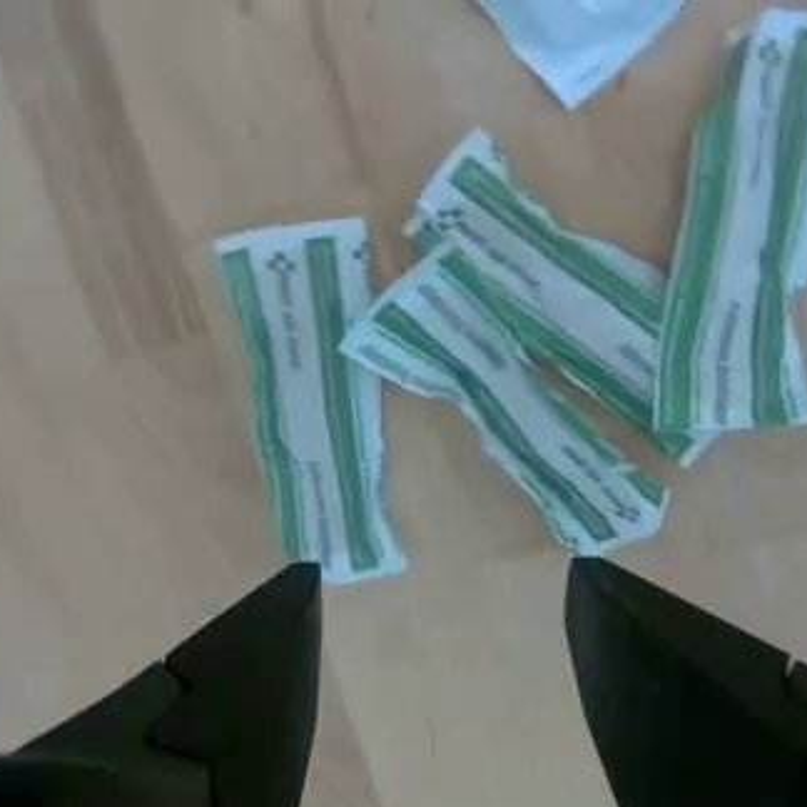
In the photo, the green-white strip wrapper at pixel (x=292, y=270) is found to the left of the gripper.
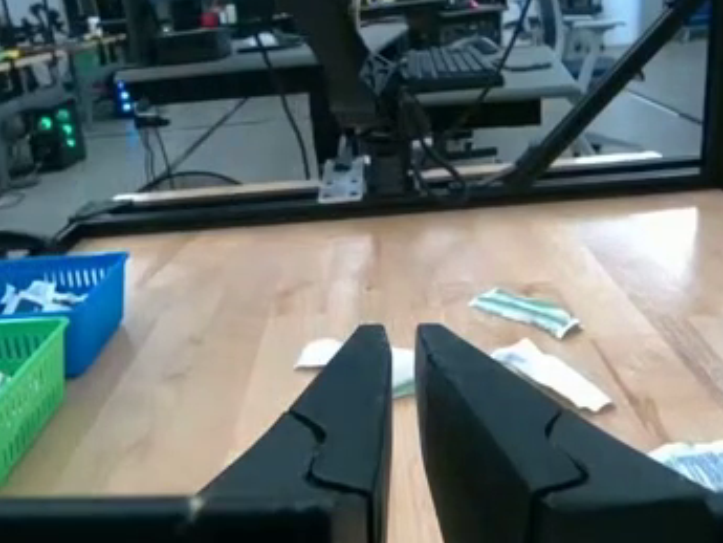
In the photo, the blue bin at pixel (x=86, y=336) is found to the left of the gripper.
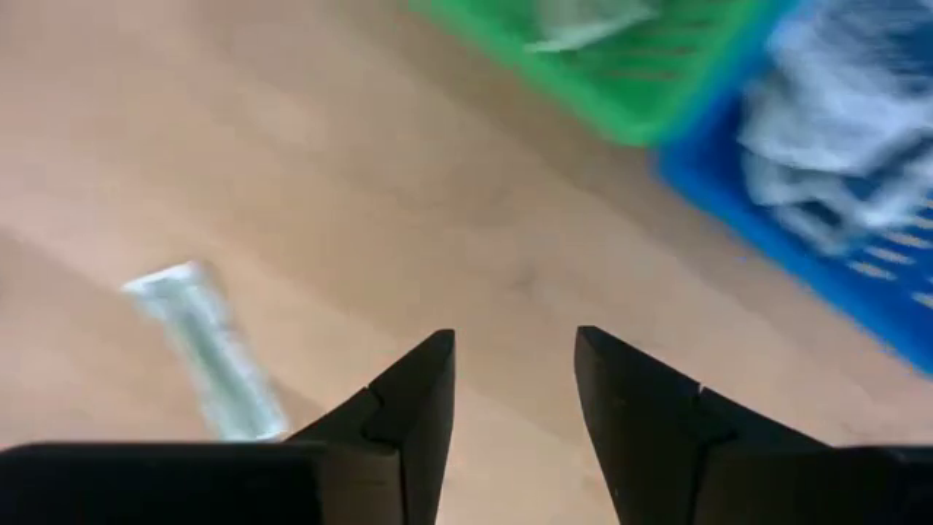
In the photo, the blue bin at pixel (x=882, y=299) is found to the right of the gripper.
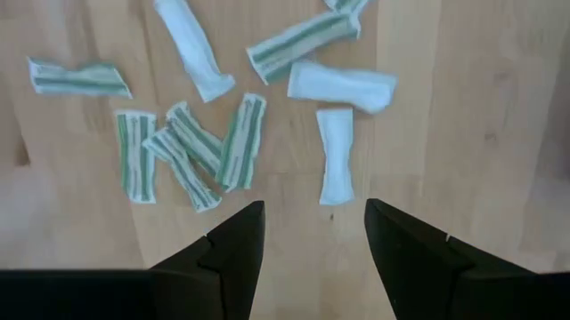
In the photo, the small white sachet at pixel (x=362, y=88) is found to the right of the gripper.
